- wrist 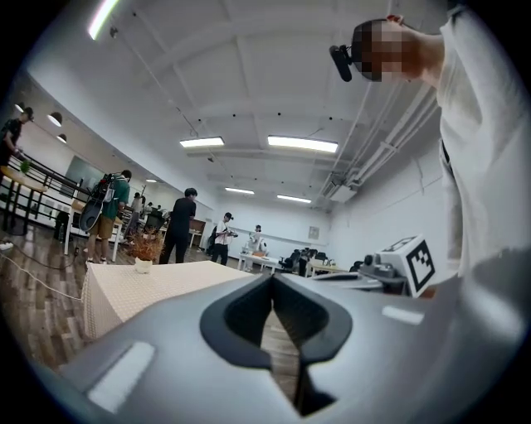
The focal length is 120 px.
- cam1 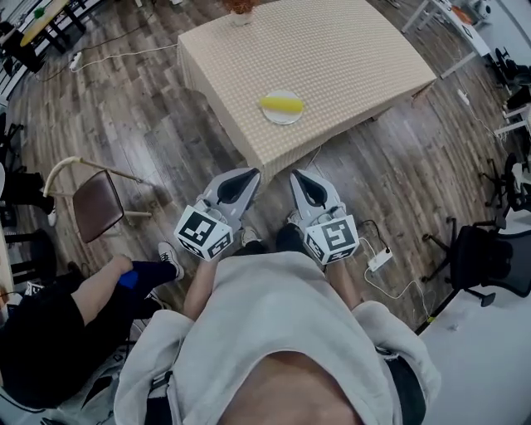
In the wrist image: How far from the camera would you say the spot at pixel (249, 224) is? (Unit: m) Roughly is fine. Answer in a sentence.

The distance from the camera to the spot at pixel (249, 224) is 5.5m.

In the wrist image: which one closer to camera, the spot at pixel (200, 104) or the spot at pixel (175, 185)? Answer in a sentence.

Between the spot at pixel (200, 104) and the spot at pixel (175, 185), the one closer to the camera is the spot at pixel (200, 104).

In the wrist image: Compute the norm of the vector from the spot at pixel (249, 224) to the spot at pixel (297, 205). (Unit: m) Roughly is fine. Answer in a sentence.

From the spot at pixel (249, 224) to the spot at pixel (297, 205) it is 2.4m.

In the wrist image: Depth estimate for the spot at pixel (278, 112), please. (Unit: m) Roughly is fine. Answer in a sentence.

Measured from the camera, the spot at pixel (278, 112) is 2.2m away.

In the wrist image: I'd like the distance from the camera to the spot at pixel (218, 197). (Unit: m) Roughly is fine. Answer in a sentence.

The spot at pixel (218, 197) appears at a camera distance of 5.8m.

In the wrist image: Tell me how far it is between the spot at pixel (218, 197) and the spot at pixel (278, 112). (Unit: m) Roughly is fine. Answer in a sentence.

The straight-line distance between the spot at pixel (218, 197) and the spot at pixel (278, 112) is 4.7m.

